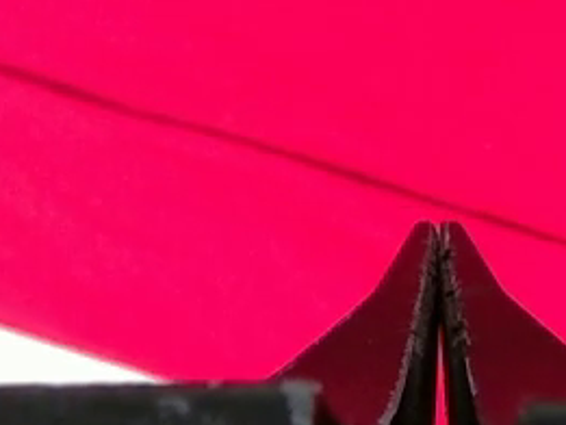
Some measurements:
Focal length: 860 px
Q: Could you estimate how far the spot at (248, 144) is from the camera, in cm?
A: 28.7 cm
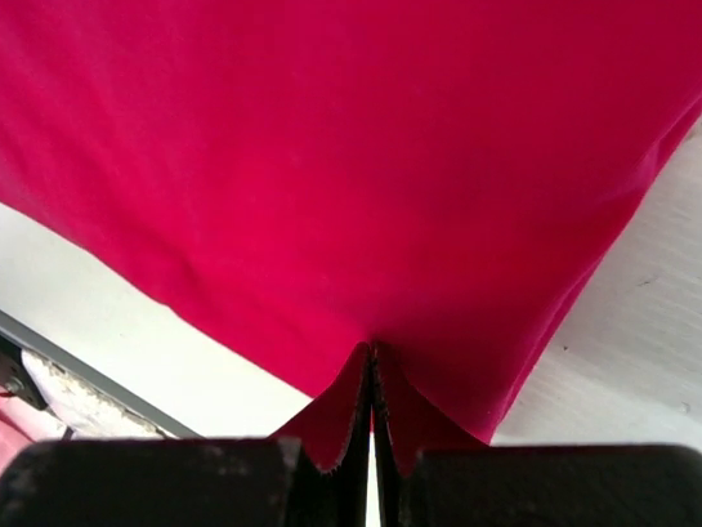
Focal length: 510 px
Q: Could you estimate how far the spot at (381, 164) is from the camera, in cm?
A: 11.9 cm
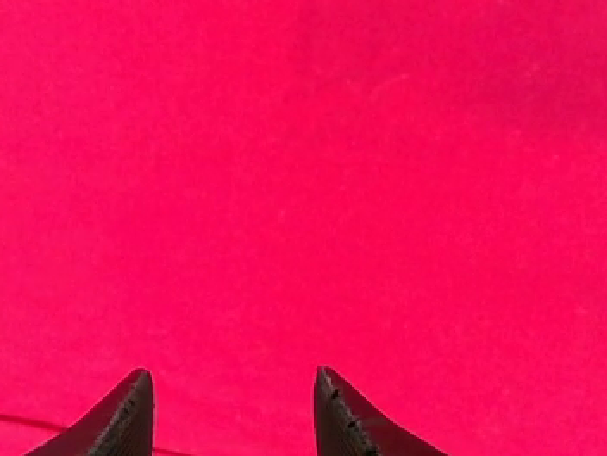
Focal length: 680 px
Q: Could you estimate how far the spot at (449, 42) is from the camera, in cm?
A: 23.9 cm
